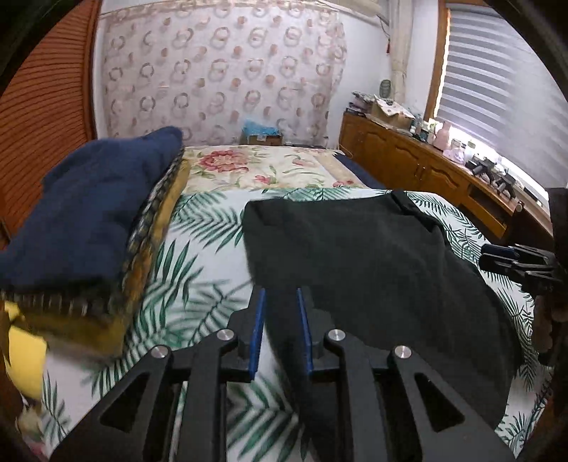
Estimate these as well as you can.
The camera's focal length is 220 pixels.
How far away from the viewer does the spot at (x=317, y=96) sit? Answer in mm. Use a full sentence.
The spot at (x=317, y=96) has a depth from the camera of 1760 mm.
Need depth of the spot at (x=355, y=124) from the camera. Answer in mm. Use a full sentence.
Relative to the camera, the spot at (x=355, y=124) sits at a depth of 1855 mm.
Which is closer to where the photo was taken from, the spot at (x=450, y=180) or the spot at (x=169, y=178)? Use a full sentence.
Of the two, the spot at (x=450, y=180) and the spot at (x=169, y=178), the one nearest the camera is the spot at (x=169, y=178).
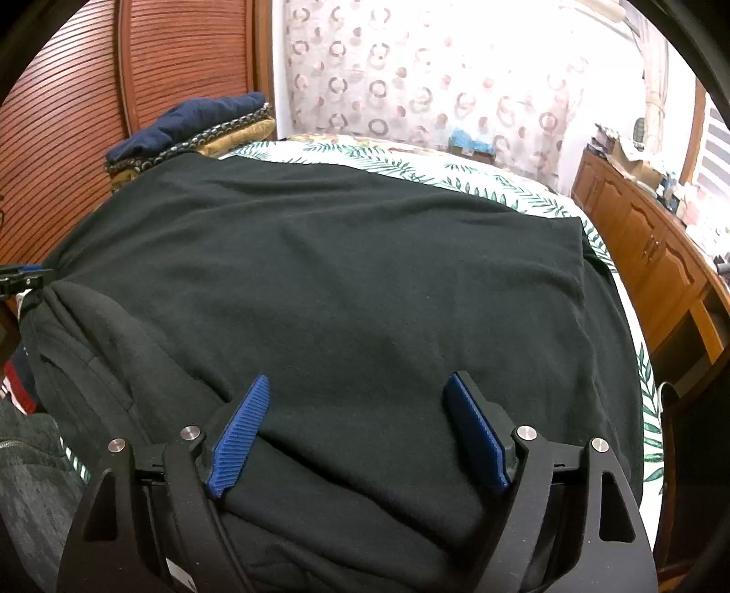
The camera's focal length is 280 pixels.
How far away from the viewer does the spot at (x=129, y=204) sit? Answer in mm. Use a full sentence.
The spot at (x=129, y=204) has a depth from the camera of 239 mm.
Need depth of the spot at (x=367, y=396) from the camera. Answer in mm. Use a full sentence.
Relative to the camera, the spot at (x=367, y=396) sits at a depth of 113 mm.
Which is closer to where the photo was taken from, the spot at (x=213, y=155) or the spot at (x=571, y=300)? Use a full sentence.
Of the two, the spot at (x=213, y=155) and the spot at (x=571, y=300), the one nearest the camera is the spot at (x=571, y=300).
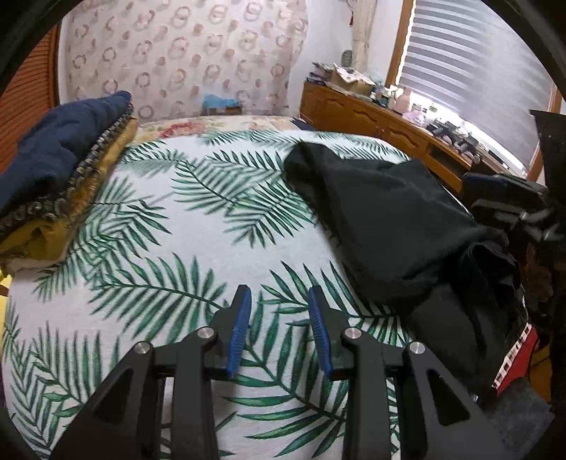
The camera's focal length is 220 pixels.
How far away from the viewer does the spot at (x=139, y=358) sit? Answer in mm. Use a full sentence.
The spot at (x=139, y=358) has a depth from the camera of 56 mm.
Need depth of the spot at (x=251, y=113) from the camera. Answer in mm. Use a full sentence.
Relative to the camera, the spot at (x=251, y=113) sits at a depth of 1895 mm.
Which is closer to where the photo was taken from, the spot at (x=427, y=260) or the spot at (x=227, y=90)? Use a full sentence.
Of the two, the spot at (x=427, y=260) and the spot at (x=227, y=90), the one nearest the camera is the spot at (x=427, y=260).
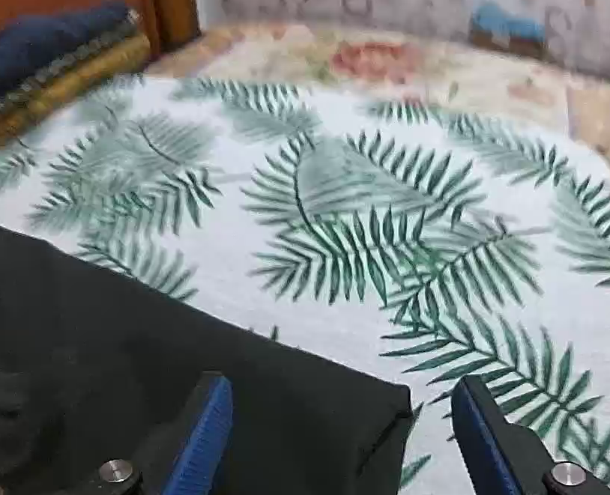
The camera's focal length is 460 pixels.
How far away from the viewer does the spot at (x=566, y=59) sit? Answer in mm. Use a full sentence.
The spot at (x=566, y=59) has a depth from the camera of 1698 mm.
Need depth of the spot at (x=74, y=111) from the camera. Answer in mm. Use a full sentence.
Relative to the camera, the spot at (x=74, y=111) sits at a depth of 463 mm.
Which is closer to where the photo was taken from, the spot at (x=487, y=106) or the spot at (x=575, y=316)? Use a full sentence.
Of the two, the spot at (x=487, y=106) and the spot at (x=575, y=316), the one nearest the camera is the spot at (x=575, y=316).
